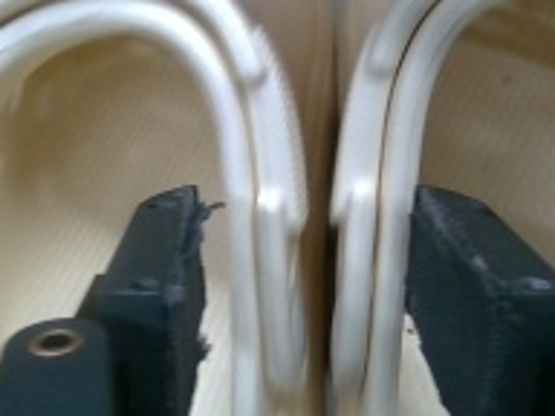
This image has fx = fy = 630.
- est. distance the point at (492, 65) to the point at (96, 353) (cm): 13.1
- proximity winner the point at (492, 65) vs the point at (356, 351): point at (356, 351)
- the point at (148, 4) depth (from camera) (cm): 11.1
- measured depth of the point at (96, 353) (cm): 6.7
- distant one of the point at (224, 7), the point at (91, 247): point at (91, 247)
- direct distance the point at (437, 27)–the point at (224, 7) (cm): 3.6
- the point at (437, 27) distance from lens (cm): 10.8
- the point at (148, 4) → the point at (356, 351) length (cm): 7.1
